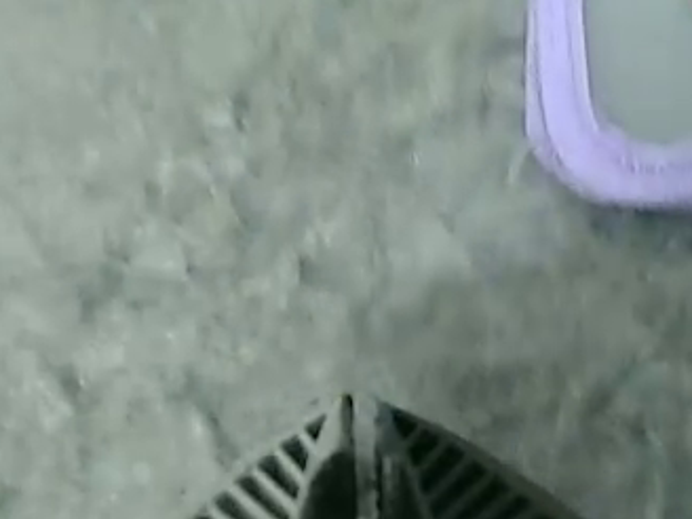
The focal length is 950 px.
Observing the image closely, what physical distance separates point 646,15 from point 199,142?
3.98 inches

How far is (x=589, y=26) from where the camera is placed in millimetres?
203

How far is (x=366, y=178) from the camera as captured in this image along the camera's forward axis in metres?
0.201

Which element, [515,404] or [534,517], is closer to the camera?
[534,517]

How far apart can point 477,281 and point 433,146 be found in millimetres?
33

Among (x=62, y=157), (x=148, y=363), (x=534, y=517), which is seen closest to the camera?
(x=534, y=517)

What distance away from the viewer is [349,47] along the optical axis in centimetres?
21.6

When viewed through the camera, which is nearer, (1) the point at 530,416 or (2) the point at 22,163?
(1) the point at 530,416

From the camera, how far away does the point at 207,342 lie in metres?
0.193

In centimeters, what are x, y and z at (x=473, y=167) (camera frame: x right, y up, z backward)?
(2.6, 1.9, -19.6)

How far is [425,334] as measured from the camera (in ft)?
0.601

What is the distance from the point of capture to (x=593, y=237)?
183 millimetres

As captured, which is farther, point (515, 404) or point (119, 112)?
point (119, 112)

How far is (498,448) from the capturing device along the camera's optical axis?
0.560 ft

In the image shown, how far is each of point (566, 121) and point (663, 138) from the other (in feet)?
0.072

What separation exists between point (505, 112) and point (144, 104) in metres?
0.082

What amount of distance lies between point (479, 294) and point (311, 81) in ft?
0.213

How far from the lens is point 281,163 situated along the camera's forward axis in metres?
0.207

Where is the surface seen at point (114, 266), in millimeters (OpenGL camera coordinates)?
(-48, -2, -205)

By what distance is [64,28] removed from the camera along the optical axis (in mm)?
238

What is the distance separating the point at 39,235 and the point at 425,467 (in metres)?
0.123

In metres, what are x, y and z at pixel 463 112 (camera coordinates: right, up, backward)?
(0.025, 0.031, -0.202)

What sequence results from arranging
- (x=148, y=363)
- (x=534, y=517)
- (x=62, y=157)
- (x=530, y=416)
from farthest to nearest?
(x=62, y=157) → (x=148, y=363) → (x=530, y=416) → (x=534, y=517)
